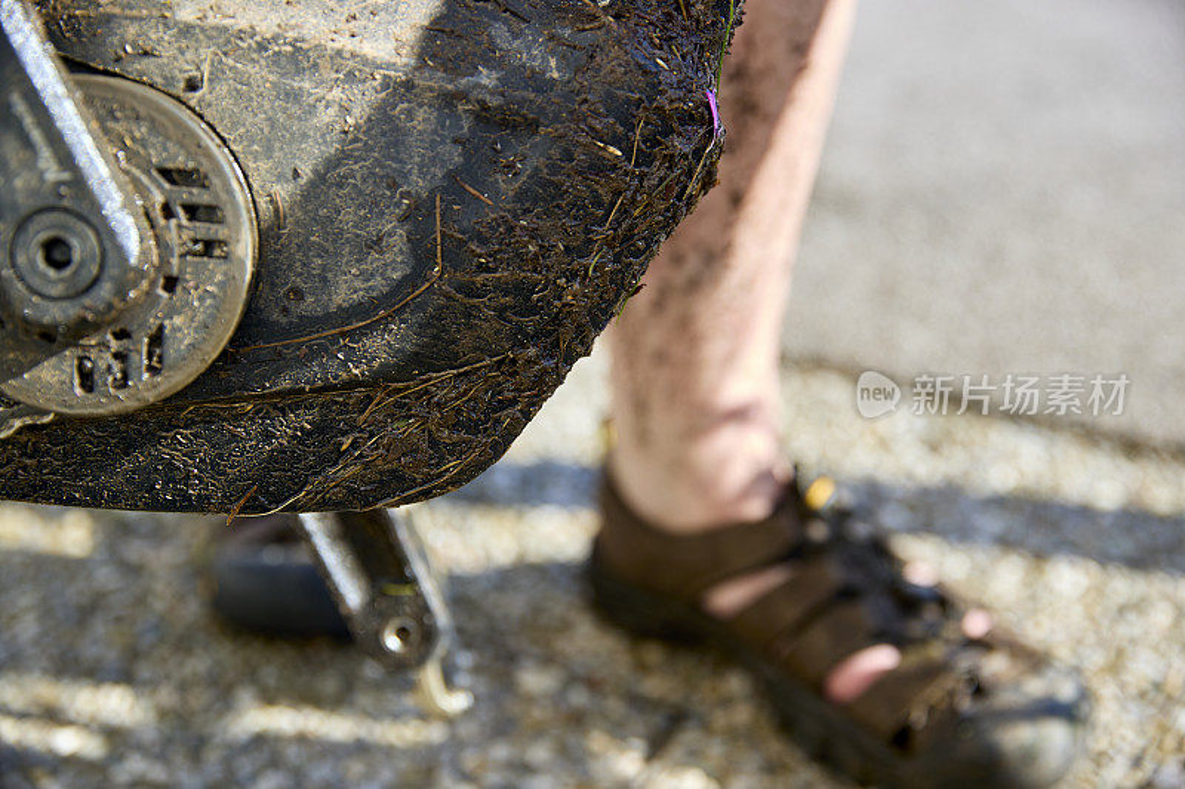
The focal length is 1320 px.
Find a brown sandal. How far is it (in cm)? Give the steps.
Position in the image: (839, 619)
Opposite edges: (603, 526), (1074, 752)
Span in pixels = sqrt((1074 - 603)^2 + (752 - 526)^2) = 522 px
Real span: about 25.0 cm
Depth = focal length * real span / span in pixels = 1320 * 25.0 / 522 = 63.2 cm
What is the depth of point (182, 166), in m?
0.412
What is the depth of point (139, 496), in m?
0.448
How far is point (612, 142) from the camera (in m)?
0.426
